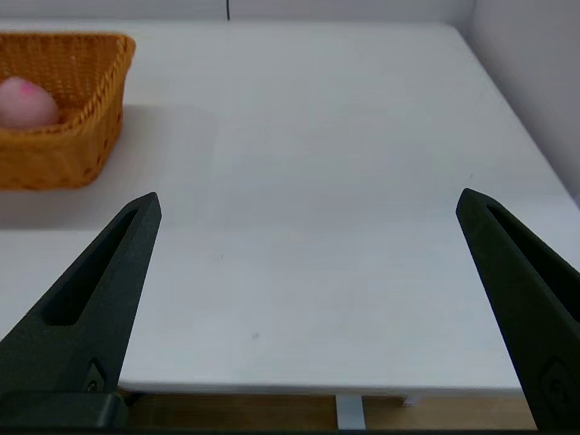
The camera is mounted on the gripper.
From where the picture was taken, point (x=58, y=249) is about 30.4 centimeters away.
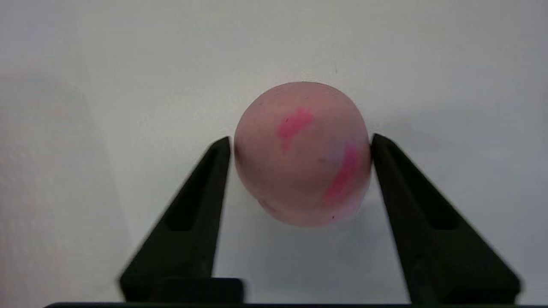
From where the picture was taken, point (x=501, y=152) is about 15.7 centimeters away.
